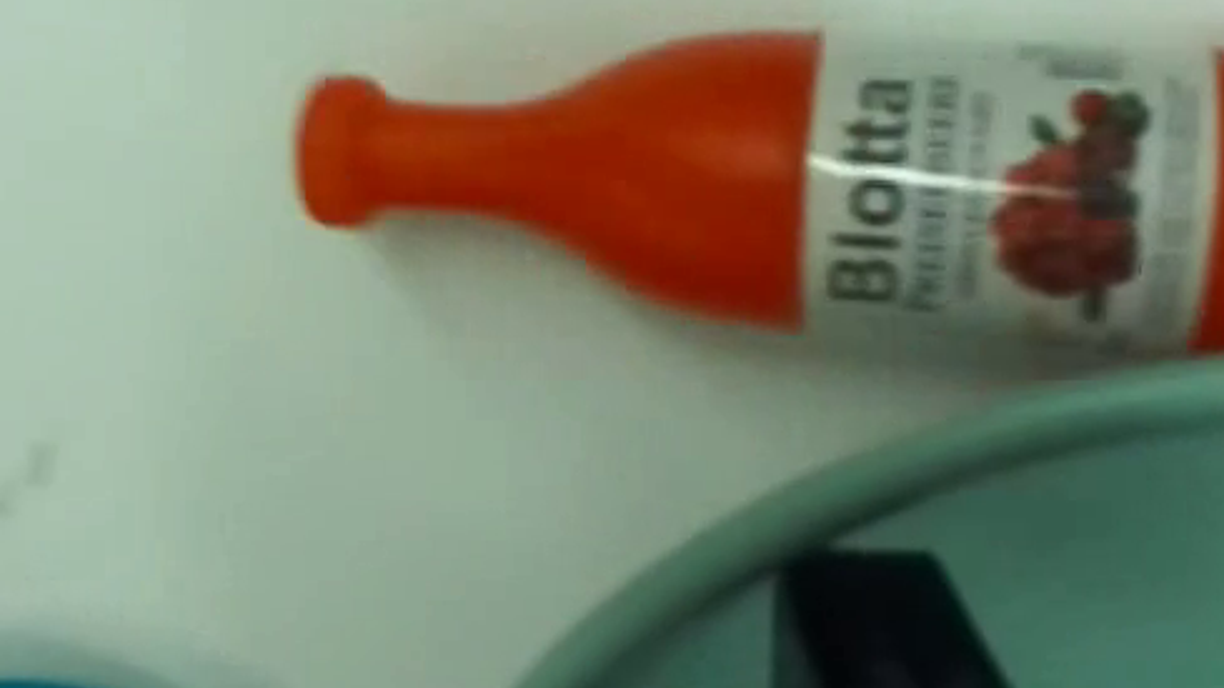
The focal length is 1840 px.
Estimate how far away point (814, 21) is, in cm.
21.0
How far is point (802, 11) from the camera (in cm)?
21.0
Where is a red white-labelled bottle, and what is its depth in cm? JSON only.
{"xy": [717, 178], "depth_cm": 19.0}
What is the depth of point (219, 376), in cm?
24.2
